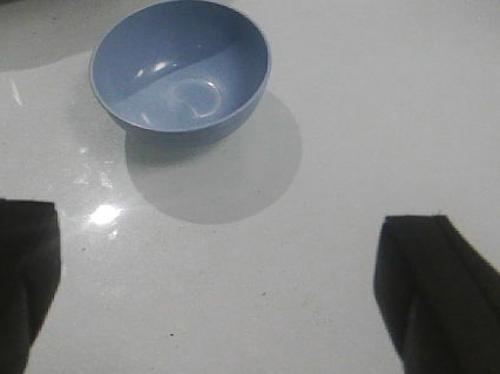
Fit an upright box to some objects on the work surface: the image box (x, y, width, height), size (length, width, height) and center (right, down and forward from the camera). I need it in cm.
- blue bowl: [90, 0, 180, 145]; [13.3, 13.0, 5.8]; [-5.0, -7.9, 43.7] cm

